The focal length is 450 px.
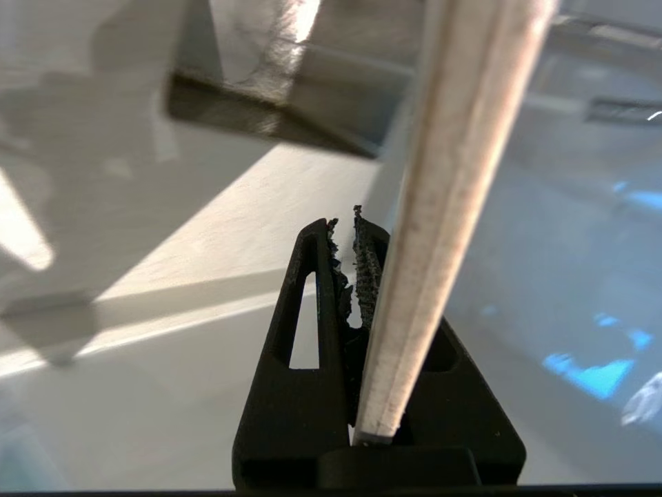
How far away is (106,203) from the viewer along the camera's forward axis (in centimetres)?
32.6

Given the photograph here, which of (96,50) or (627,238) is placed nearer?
(96,50)

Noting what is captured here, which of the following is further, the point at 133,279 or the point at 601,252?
the point at 601,252

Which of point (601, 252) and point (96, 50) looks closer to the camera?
point (96, 50)

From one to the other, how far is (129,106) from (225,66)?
8.6cm

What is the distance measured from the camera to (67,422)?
0.888 feet

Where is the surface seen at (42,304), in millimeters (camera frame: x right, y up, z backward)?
(-222, -43, -326)

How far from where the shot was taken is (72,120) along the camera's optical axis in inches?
10.87

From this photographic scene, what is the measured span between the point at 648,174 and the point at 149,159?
59.1 cm

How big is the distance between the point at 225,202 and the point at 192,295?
0.314ft

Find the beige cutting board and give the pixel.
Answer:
(447, 172)

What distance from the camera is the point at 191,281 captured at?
17.06 inches

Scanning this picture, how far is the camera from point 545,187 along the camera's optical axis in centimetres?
65.7

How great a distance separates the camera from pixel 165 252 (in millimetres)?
391

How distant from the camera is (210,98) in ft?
1.147

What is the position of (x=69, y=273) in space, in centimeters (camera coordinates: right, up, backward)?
(-20.3, -2.0, -33.3)

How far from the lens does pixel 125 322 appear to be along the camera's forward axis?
0.358 m

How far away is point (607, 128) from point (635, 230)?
0.136m
